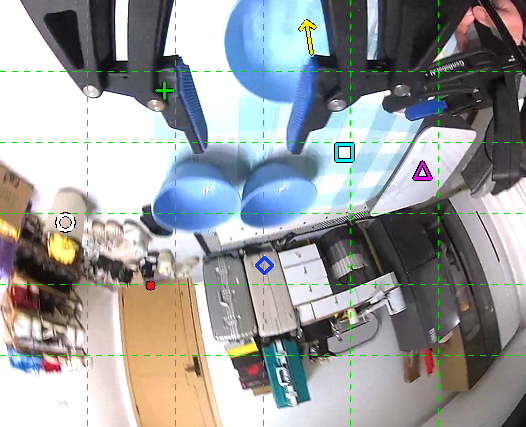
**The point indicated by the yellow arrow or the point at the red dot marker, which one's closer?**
the point indicated by the yellow arrow

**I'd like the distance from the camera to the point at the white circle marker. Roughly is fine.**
76 centimetres

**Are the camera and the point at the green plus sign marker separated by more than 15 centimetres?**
no

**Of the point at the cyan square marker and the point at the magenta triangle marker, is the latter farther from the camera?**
yes

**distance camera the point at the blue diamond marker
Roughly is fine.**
182 centimetres

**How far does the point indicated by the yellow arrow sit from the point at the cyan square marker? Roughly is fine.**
33 centimetres

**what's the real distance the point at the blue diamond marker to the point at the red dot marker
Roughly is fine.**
133 centimetres

